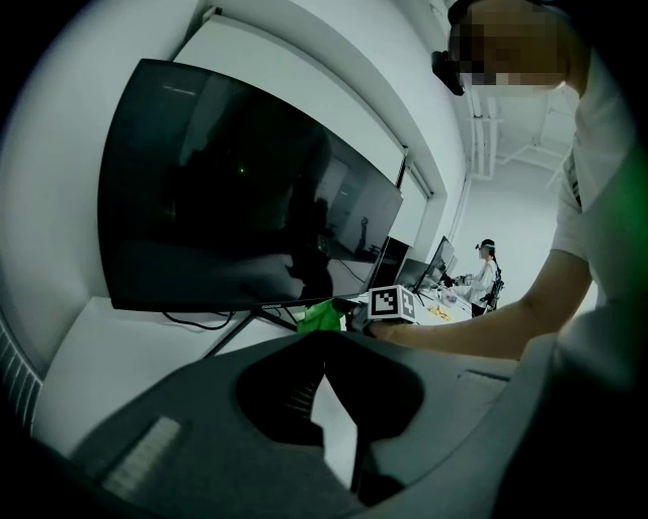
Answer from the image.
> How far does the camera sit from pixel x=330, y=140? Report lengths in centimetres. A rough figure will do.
approximately 22 centimetres
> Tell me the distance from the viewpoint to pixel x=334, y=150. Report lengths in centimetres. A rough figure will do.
approximately 24 centimetres
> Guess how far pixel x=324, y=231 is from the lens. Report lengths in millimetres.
approximately 306 millimetres
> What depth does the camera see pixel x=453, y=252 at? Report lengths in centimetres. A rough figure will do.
approximately 108 centimetres
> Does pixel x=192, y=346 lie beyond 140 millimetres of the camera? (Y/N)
Y
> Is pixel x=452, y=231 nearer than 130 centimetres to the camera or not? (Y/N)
N
